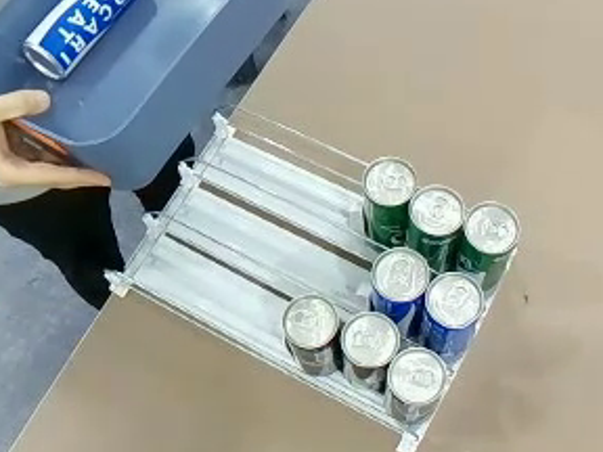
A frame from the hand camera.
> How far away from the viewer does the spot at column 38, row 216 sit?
39.4 inches
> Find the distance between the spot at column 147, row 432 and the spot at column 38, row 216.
15.3 inches
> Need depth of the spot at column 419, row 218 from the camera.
26.9 inches
